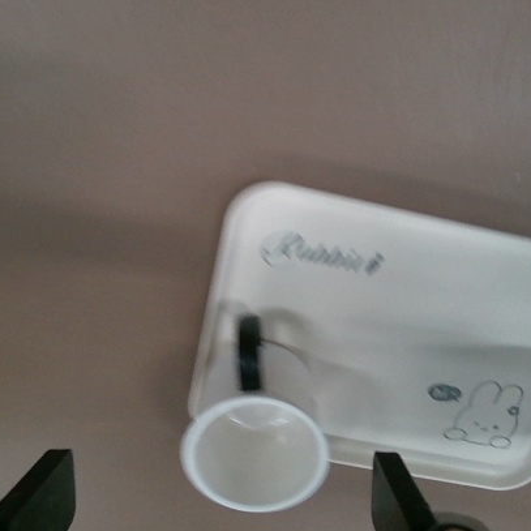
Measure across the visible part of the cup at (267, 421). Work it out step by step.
Physical span ≈ 12.2 cm
Endpoints: (234, 508), (294, 355)
Span in pixels = √((294 − 234)² + (508 − 355)²) = 164 px
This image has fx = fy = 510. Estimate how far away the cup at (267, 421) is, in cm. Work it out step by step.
Depth = focal length × physical span ÷ span in pixels = 510 × 12.2 ÷ 164 = 37.9 cm
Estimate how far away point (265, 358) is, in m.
0.390
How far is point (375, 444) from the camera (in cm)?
43.6
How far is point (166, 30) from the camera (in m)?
0.318
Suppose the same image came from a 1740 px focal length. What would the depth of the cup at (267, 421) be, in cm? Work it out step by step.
Depth = focal length × physical span ÷ span in pixels = 1740 × 12.2 ÷ 164 = 129.4 cm
